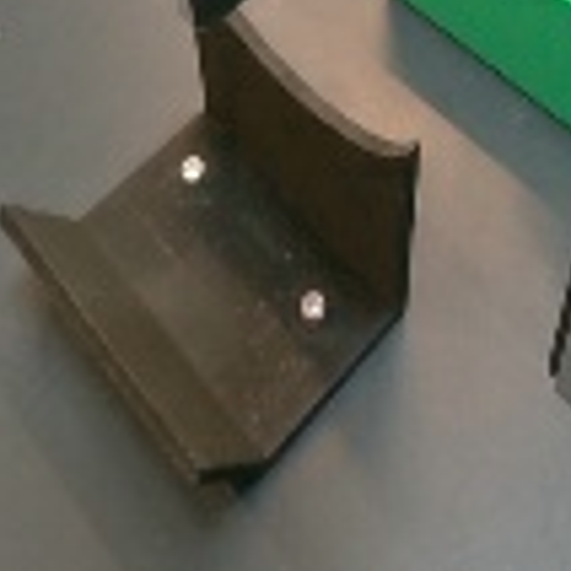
Based on this photo, what's the distance between the dark fixture at (218, 293) and pixel (325, 465)?
The estimated distance from pixel (325, 465) to the dark fixture at (218, 293) is 70 mm.
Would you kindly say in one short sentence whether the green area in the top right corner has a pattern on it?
No, the visible part of the green area looks plain.
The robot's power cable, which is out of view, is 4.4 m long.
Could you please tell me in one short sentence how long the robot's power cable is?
The robot's power cable is 4.4 m long.
I'm trying to tell which is farther from the camera, pixel (385, 99) or pixel (266, 492).
Out of pixel (385, 99) and pixel (266, 492), the one further from the camera is pixel (385, 99).
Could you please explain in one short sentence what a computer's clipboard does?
It temporarily stores copied or cut content so that it can be pasted elsewhere.
Of the dark fixture at (218, 293) and pixel (164, 428), which is a longer way from the camera?
Given the dark fixture at (218, 293) and pixel (164, 428), the farther one from the lens is the dark fixture at (218, 293).
What distance is pixel (245, 158) from the camera at?
From the viewpoint of this photo, pixel (245, 158) is 373 mm away.
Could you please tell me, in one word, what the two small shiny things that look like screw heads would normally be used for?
Fastening
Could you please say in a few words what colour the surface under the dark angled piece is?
A dull grey
